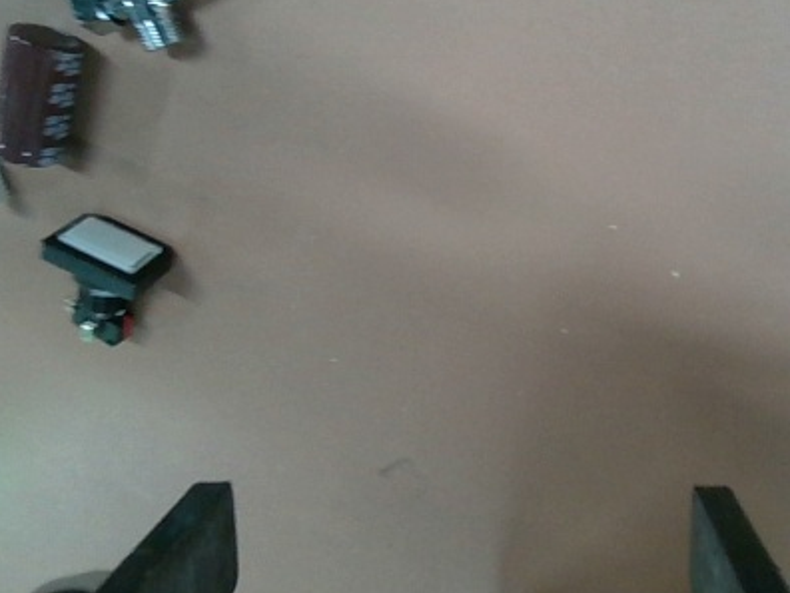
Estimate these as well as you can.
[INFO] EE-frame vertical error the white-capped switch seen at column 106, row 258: 1.3 inches up
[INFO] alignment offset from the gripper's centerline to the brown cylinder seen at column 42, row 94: 8.0 inches left / 4.3 inches up
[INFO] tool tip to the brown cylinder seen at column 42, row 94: 11.9 inches
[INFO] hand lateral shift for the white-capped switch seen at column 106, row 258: 7.2 inches left
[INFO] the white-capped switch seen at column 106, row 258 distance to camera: 14.4 inches
